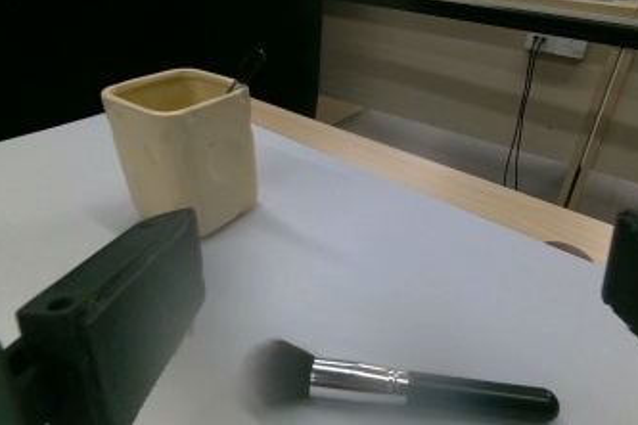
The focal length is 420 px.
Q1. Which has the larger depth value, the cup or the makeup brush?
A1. the cup

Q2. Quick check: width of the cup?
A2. 98 millimeters

